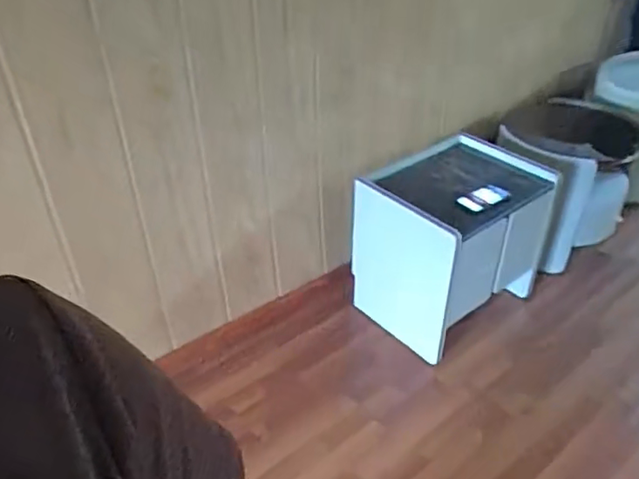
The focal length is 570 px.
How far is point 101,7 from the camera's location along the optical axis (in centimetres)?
116.2

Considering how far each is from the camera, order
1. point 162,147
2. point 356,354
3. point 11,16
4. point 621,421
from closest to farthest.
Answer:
point 11,16 → point 162,147 → point 621,421 → point 356,354

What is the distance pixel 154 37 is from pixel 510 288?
1.327m

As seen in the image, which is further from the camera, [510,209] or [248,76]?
[510,209]

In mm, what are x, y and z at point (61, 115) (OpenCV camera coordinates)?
(-565, -272, 1241)

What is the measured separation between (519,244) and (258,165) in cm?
84.0

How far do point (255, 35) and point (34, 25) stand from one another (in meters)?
0.462

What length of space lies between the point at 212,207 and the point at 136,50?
1.610 ft

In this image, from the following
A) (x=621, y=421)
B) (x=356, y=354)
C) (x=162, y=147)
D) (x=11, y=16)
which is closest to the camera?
(x=11, y=16)

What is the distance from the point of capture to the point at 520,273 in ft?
6.100

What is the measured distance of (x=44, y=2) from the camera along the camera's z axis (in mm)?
1162

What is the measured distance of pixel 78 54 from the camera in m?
1.206

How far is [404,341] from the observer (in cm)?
182.7

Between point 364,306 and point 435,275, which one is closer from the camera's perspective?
point 435,275

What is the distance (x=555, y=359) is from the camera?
1.697 meters

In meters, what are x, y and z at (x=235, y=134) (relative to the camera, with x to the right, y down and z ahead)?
(-0.225, -0.282, 1.521)

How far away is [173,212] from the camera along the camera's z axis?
1.468 m

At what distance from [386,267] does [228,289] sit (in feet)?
1.592

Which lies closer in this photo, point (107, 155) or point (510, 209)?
point (107, 155)

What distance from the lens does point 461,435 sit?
4.849 ft

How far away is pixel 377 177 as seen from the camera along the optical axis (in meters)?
1.795

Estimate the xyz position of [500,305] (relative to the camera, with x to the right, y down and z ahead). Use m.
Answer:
(0.581, 0.211, 1.816)

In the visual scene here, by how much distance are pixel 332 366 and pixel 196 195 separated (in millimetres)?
675
